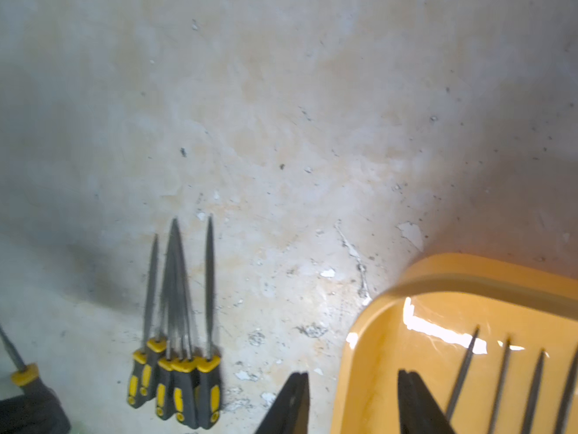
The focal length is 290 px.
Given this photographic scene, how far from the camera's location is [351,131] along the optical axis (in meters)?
0.174

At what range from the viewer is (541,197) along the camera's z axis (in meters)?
0.130

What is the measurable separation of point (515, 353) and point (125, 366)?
0.362 meters

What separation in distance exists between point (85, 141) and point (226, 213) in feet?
0.500

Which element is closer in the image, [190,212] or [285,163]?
[285,163]

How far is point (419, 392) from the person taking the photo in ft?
0.243

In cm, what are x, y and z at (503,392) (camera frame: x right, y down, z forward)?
(12.8, 9.9, 15.4)

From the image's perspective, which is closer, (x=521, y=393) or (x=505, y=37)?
(x=505, y=37)

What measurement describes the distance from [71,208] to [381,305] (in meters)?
0.322

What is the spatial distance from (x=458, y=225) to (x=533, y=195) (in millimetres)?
39

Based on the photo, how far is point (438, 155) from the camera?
15.2cm

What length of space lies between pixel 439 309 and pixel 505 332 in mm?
38

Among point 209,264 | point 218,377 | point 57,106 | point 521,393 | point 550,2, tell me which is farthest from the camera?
point 57,106

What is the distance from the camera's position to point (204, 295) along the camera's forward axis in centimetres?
26.4

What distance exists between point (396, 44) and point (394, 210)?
0.086m

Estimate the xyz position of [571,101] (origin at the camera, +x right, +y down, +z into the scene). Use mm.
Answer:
(134, -52, 118)

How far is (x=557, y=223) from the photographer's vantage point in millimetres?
129

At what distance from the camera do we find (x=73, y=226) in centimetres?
33.1

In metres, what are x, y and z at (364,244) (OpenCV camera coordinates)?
(0.050, 0.017, 0.184)

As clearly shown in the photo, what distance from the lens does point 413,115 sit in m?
0.155

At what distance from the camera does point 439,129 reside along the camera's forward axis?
5.87 inches

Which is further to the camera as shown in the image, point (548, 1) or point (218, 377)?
point (218, 377)

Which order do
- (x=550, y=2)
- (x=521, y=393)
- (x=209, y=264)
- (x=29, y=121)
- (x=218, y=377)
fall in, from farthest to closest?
(x=29, y=121), (x=218, y=377), (x=209, y=264), (x=521, y=393), (x=550, y=2)
